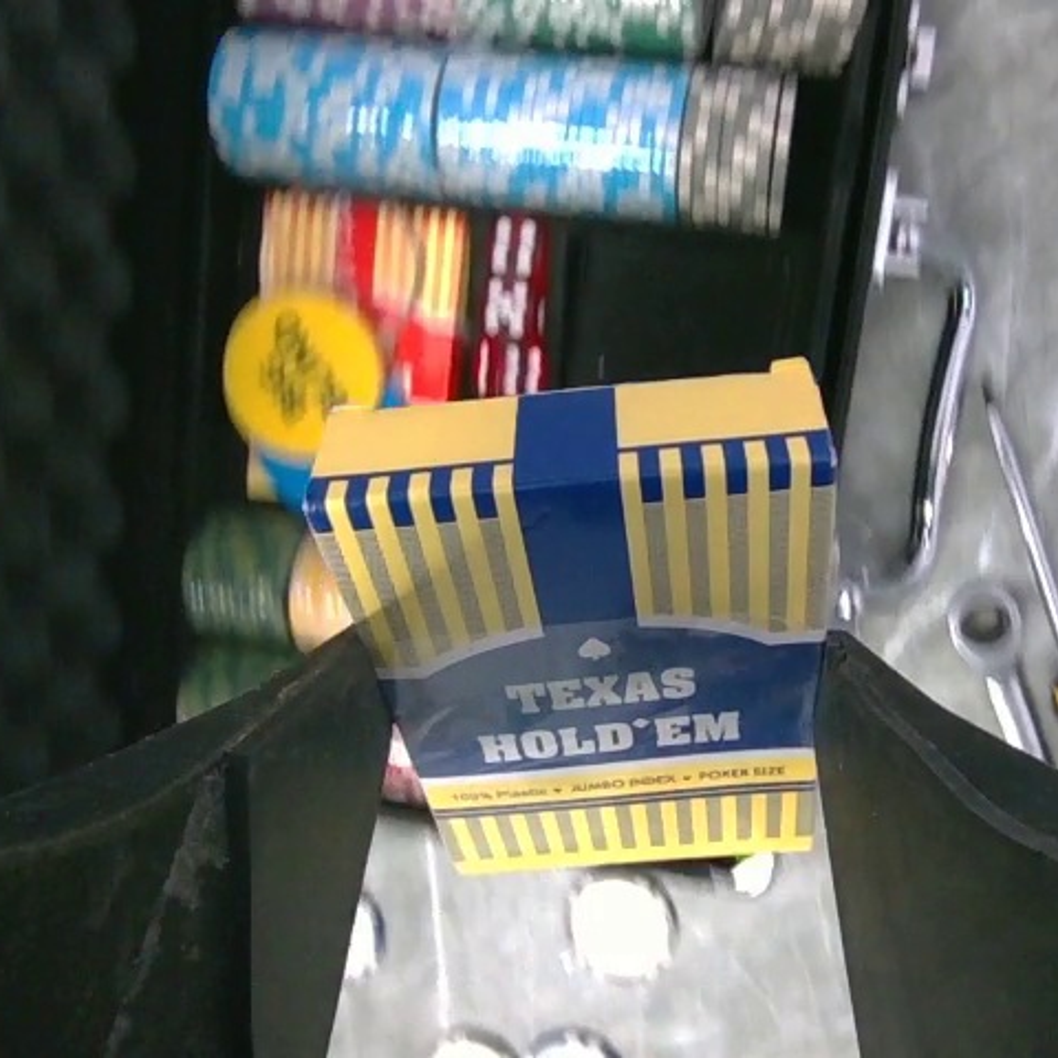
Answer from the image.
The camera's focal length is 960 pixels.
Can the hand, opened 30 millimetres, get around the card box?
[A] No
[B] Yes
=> [A]
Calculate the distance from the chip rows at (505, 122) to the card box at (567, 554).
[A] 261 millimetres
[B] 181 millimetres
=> [B]
